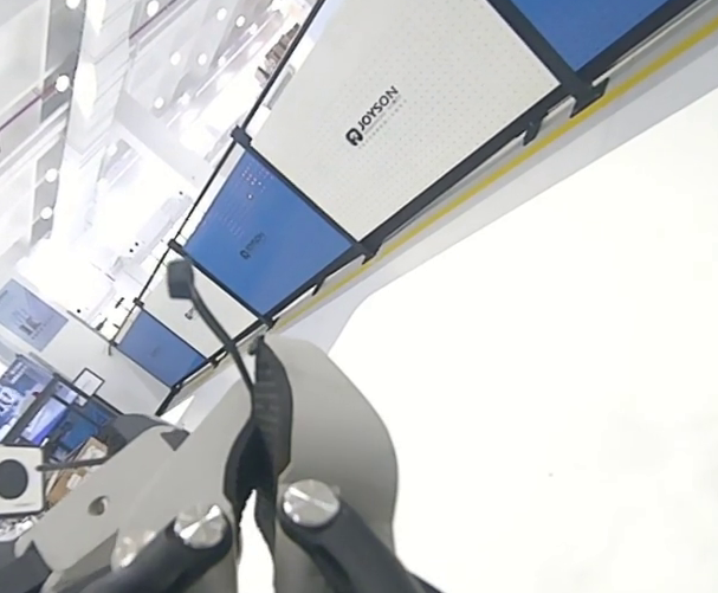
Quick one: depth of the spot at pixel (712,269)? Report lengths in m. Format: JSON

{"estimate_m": 0.304}

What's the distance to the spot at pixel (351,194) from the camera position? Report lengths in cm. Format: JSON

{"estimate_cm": 291.6}

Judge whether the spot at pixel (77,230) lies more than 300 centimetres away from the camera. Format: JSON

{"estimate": true}

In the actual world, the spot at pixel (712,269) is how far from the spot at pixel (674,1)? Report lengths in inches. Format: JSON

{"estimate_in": 84.1}

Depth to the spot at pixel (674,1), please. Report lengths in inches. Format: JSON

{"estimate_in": 81.7}

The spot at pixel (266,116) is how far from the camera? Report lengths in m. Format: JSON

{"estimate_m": 2.769}

